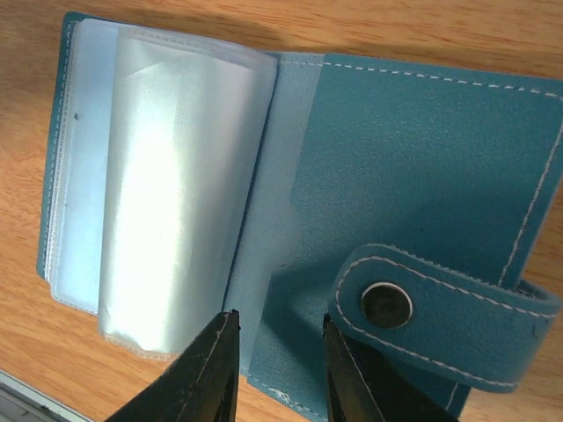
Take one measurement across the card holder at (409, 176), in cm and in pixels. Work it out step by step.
True span ≈ 9.9 cm
Opposite edges: (278, 400), (326, 55)
Span in pixels = √((326 - 278)² + (400 - 55)²) = 348 px
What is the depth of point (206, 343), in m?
0.073
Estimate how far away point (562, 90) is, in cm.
7.2
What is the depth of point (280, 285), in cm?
9.9
